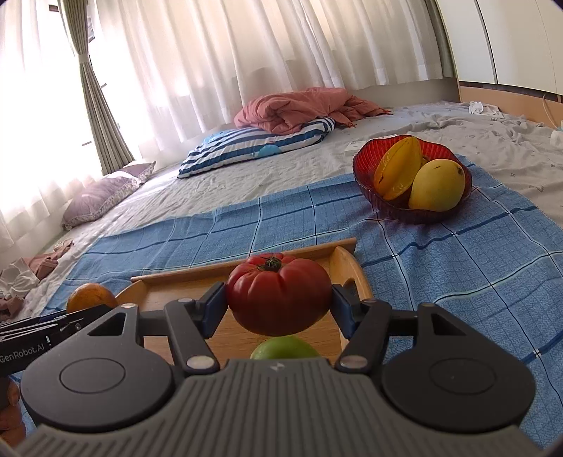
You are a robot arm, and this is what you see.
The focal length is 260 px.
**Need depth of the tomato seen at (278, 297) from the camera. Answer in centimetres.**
11.9 cm

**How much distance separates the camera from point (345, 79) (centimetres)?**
137.6 cm

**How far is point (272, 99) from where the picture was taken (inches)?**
40.3 in

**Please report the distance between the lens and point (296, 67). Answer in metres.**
1.408 m

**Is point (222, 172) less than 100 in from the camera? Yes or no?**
Yes

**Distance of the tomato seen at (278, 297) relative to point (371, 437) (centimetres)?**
8.8 cm

